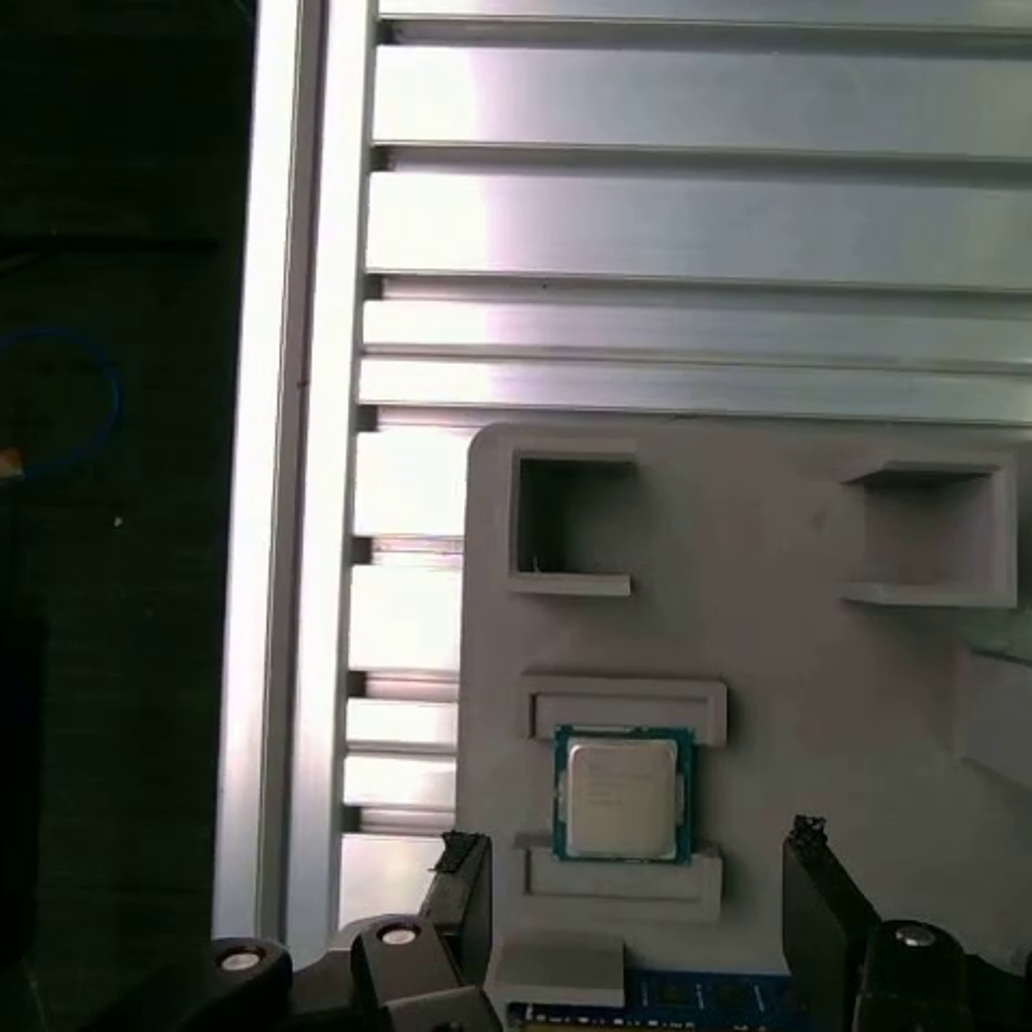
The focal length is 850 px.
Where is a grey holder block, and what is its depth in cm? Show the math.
Pixel: (553, 699)
Opposite edges: (518, 706), (724, 713)
Span in the image = √((724 - 518)² + (713 - 706)²) = 206 px
True span ≈ 5.6 cm
Depth = focal length × true span / span in the image = 850 × 5.6 / 206 = 23.1 cm
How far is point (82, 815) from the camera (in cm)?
111.8
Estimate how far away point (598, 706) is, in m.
0.233
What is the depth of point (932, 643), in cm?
24.1
